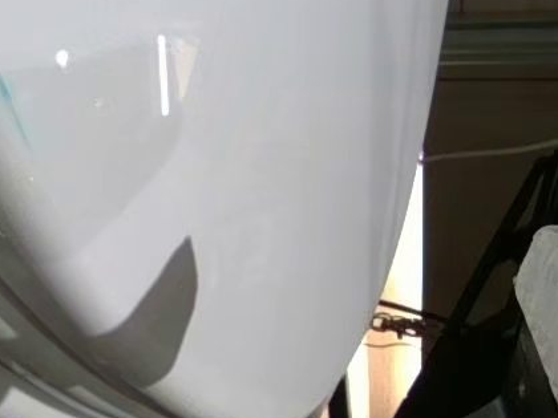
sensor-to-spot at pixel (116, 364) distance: 151 mm
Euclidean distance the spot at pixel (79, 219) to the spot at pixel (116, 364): 35 mm
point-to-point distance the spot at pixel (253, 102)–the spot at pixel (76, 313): 68 mm
